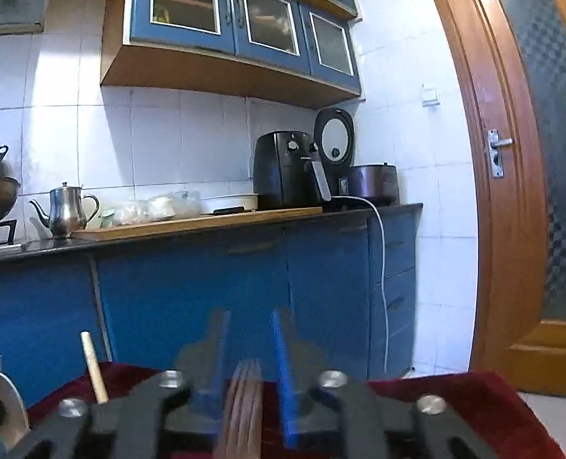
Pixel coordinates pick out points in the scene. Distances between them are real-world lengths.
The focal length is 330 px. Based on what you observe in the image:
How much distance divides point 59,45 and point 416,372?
2.001 metres

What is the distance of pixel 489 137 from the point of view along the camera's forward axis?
3.424ft

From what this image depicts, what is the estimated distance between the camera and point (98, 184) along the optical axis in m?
0.956

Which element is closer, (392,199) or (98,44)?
(98,44)

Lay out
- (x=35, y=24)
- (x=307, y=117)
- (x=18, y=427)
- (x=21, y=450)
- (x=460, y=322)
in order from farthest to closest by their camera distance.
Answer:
(x=307, y=117) > (x=460, y=322) > (x=35, y=24) > (x=18, y=427) > (x=21, y=450)

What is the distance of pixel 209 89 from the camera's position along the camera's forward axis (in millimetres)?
1202

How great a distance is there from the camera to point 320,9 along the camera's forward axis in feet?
4.169

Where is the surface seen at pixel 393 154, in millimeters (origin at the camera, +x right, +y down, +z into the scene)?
(500, -331, 1394)

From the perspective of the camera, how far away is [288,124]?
151.9 cm

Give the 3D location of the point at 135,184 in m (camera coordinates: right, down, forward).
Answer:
(-0.506, -0.158, 1.047)

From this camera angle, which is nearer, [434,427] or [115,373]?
[434,427]

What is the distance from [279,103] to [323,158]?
36.8 cm

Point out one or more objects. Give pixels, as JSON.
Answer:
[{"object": "white plastic fork", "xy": [242, 441]}, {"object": "wooden door", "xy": [559, 161]}]

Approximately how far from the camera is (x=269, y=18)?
1.074m

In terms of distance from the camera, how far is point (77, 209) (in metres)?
0.829

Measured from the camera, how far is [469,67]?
1.042m

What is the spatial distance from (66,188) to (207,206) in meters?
0.441

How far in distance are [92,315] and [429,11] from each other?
1622 mm
